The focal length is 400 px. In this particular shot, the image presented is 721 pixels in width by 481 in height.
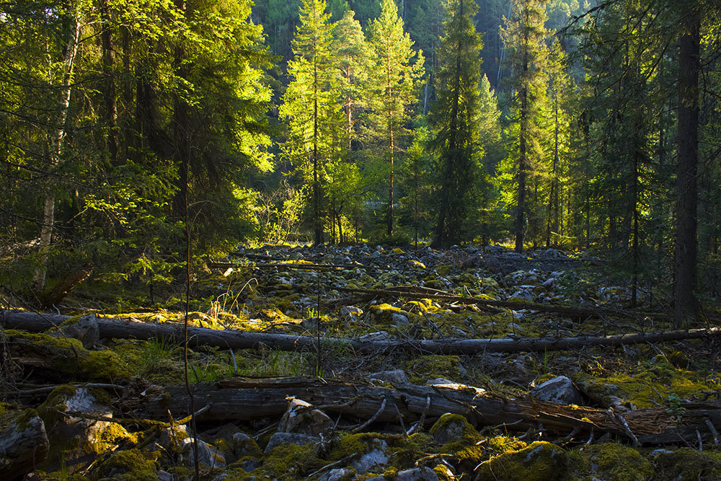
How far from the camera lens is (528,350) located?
531 cm

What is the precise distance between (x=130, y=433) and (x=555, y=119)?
3255 cm

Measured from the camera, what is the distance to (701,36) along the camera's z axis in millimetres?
6719

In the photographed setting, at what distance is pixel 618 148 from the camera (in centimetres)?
844

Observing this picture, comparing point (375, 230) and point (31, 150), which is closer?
point (31, 150)

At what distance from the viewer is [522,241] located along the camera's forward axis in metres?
22.5

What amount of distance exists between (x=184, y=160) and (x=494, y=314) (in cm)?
720

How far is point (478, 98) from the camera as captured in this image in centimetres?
2423

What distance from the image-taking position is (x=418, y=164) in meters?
28.4

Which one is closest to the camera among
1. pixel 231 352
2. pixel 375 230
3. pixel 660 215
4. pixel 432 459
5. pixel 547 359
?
pixel 432 459

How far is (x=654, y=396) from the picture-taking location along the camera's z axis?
11.4ft

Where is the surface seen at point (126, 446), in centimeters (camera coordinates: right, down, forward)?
(-143, 126, 247)

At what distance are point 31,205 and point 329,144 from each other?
1982 centimetres

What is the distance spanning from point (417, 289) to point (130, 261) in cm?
561

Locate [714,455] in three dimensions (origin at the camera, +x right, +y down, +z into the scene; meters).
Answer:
(1.98, 1.20, 2.26)

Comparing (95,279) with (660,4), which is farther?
(95,279)

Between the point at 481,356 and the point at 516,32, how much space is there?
21560 mm

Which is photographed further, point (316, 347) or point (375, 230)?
point (375, 230)

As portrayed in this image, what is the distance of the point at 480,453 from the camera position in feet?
7.97

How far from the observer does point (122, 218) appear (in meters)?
6.15

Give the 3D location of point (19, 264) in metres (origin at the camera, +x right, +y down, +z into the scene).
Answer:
(-4.19, 0.29, 4.98)

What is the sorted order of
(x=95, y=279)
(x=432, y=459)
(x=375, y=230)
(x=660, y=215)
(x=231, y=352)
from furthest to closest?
(x=375, y=230) → (x=660, y=215) → (x=95, y=279) → (x=231, y=352) → (x=432, y=459)

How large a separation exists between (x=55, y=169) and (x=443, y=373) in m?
5.26
